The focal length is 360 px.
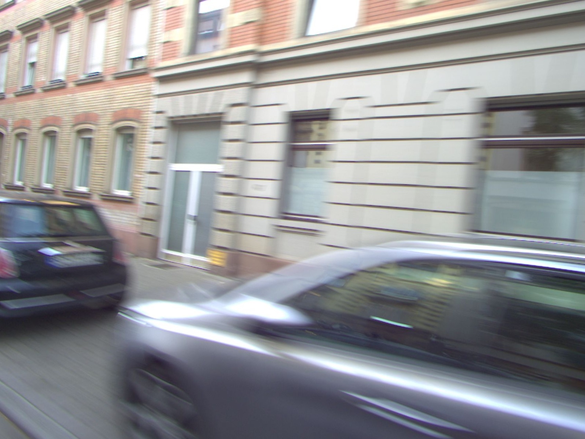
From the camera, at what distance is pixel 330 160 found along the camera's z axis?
7.01 m

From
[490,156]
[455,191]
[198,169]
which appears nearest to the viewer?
[455,191]

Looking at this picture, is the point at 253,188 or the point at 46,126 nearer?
the point at 253,188

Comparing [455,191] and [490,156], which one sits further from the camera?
[490,156]

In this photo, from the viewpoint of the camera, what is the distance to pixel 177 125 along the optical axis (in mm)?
9134

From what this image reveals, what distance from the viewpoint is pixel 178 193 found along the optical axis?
902 cm

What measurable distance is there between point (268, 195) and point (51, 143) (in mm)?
9953

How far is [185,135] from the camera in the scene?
895cm

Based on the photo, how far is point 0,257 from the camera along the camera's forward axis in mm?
3509

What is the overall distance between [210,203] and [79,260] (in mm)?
4428

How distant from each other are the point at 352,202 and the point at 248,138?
2.75 m

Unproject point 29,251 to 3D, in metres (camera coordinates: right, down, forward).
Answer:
(-2.63, 0.31, 3.61)

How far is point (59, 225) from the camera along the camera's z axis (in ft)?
15.9

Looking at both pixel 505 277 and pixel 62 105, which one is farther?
pixel 62 105

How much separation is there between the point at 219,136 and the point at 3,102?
11.5m

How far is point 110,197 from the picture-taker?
10.0 metres

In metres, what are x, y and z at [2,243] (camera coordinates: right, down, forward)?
(-2.86, 0.23, 3.57)

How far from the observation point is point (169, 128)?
901 cm

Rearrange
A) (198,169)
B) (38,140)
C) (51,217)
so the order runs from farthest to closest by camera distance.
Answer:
(38,140)
(198,169)
(51,217)

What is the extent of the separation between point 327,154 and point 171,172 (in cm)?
408

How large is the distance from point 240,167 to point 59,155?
7704 mm

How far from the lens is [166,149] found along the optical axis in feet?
29.5

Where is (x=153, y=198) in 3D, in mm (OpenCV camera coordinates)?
(-3447, -486, 8954)
